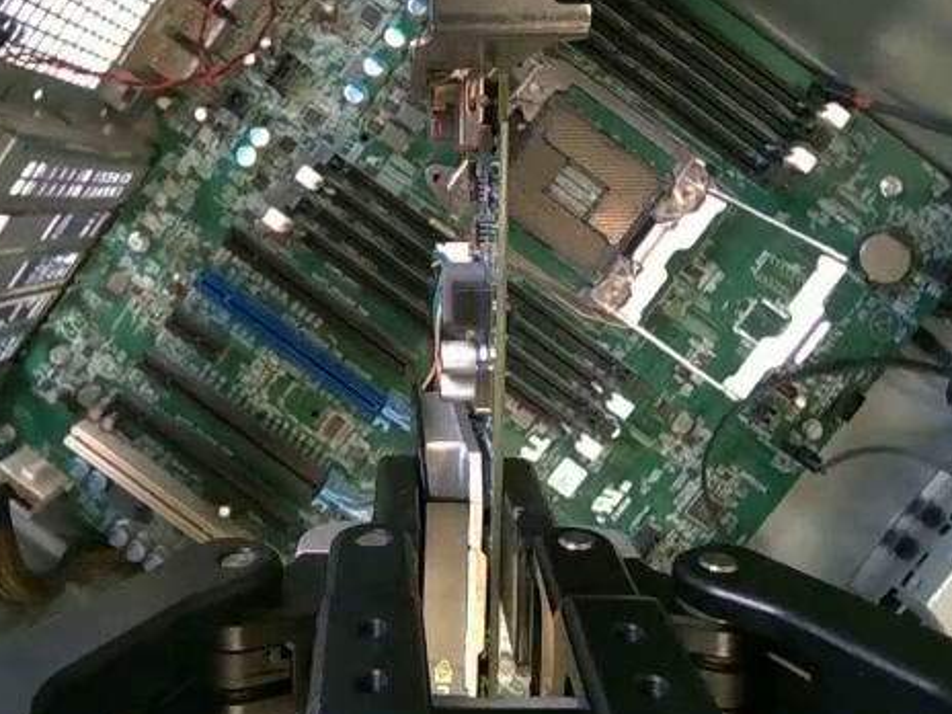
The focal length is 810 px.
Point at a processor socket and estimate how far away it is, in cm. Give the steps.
Pixel: (583, 193)
Opposite edges: (519, 150), (641, 237)
Apparent size = sqrt((641 - 519)^2 + (237 - 150)^2) = 150 px
Physical size: about 5.9 cm
Depth = focal length * physical size / apparent size = 810 * 5.9 / 150 = 31.9 cm
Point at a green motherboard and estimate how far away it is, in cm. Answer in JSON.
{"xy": [251, 306], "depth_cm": 32.1}
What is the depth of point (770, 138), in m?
0.308
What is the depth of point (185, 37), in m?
0.308
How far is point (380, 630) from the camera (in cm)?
8.6
